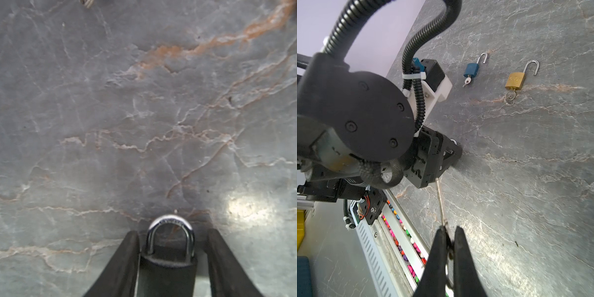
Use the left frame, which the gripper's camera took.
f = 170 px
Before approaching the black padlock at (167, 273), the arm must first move 0.1 cm to the left and 0.9 cm down.
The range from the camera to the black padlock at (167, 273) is 8.9 cm.
